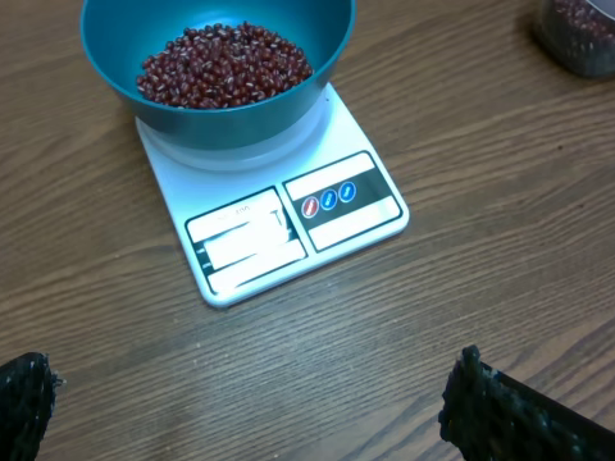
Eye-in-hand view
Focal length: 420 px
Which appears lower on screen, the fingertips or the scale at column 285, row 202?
the fingertips

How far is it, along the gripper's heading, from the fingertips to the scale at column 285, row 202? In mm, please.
196 mm

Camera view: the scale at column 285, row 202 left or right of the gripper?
right

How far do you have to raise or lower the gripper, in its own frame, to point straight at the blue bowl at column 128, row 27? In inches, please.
up: 2.9 in

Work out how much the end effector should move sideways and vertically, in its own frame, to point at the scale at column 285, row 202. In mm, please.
right: 19 mm, down: 37 mm

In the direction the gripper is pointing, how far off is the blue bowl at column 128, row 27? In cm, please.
25.2 cm

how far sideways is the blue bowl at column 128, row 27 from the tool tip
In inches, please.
left: 3.5 in

